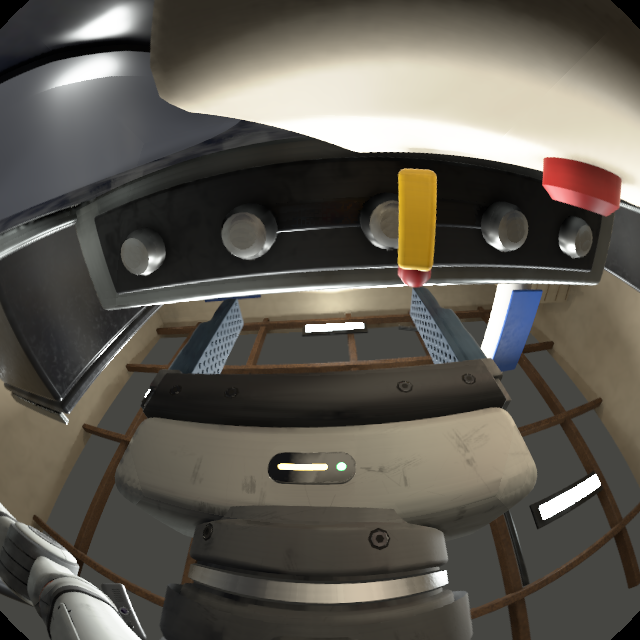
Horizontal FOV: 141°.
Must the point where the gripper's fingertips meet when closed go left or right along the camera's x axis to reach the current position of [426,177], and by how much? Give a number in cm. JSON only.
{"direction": "right", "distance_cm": 3.9}

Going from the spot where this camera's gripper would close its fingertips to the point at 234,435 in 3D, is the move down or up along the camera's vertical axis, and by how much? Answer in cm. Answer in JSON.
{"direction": "down", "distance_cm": 3.8}

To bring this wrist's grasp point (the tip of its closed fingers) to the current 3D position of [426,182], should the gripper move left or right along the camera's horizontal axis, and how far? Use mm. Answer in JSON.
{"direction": "right", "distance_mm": 39}

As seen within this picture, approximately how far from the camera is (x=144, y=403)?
82 millimetres

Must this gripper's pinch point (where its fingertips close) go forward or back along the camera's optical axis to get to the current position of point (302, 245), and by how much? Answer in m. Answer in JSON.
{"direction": "forward", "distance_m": 0.121}

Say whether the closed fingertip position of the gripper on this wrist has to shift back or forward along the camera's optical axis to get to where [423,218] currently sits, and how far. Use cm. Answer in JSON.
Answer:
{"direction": "back", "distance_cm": 6.7}

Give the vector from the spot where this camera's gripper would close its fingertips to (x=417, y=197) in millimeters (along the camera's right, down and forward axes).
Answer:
(36, -41, -71)

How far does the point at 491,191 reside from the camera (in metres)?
0.24

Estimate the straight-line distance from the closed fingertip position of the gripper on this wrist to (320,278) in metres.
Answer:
0.16

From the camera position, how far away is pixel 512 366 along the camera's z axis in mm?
2559

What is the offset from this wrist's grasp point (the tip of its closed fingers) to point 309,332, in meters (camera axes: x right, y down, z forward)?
(-0.201, 0.245, 4.749)

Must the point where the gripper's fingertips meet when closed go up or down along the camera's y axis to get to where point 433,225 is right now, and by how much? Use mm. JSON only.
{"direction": "up", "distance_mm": 30}

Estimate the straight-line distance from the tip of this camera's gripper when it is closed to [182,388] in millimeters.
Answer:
106

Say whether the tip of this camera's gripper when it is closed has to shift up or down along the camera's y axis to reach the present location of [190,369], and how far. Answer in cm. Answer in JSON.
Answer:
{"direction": "down", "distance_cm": 3.1}

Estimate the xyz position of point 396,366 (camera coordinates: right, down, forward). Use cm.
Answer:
(124.0, 75.4, 405.8)

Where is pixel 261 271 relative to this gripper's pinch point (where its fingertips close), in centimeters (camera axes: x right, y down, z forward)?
(-7.3, -4.9, 13.8)

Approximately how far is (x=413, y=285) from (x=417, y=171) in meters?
0.05

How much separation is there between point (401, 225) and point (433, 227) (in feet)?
0.04

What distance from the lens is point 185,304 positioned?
218.67 inches

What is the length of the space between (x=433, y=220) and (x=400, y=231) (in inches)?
0.60
